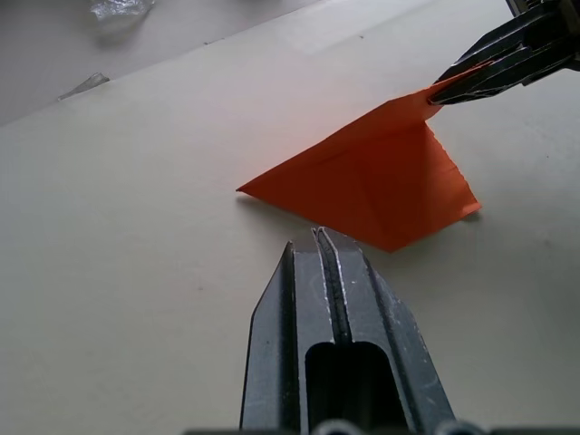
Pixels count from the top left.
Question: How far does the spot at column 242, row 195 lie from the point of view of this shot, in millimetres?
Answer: 194 mm

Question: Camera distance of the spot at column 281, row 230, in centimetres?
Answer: 18.7 cm

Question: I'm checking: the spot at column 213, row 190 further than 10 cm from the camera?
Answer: yep

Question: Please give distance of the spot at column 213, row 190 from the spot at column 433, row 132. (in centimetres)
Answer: 15.1 cm

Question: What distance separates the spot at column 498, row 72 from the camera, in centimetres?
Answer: 18.1 cm

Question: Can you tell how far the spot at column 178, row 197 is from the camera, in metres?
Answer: 0.191 m

